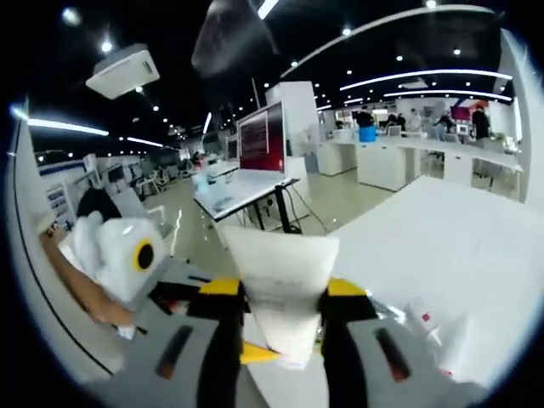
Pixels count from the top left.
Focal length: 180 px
Query: Pick the farther one: the spot at (191, 253) or the spot at (241, 250).
Result: spot at (191, 253)
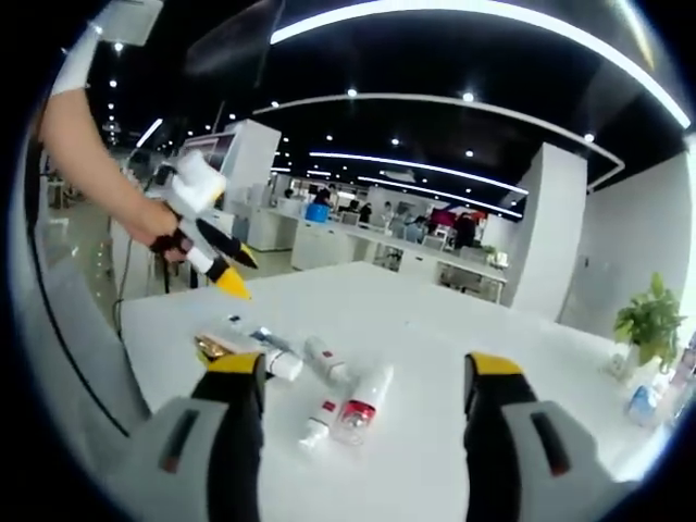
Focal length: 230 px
Query: Pick the farther one: the spot at (190, 181) or the spot at (436, 114).
Result: spot at (436, 114)
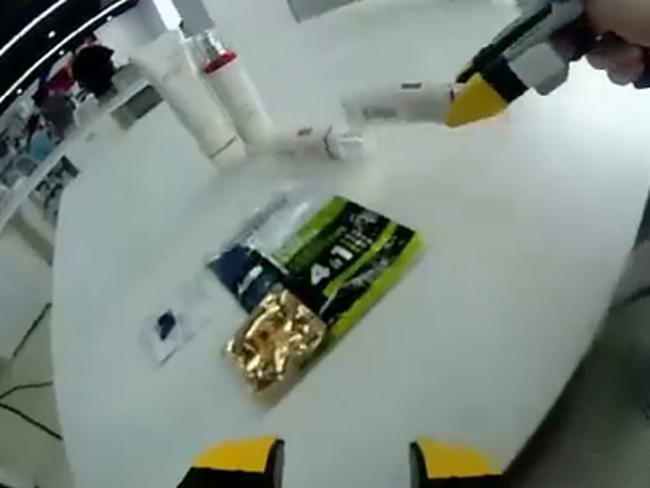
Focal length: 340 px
Query: Pick the farther one: the spot at (286, 354) or the spot at (179, 12).
Result: spot at (179, 12)
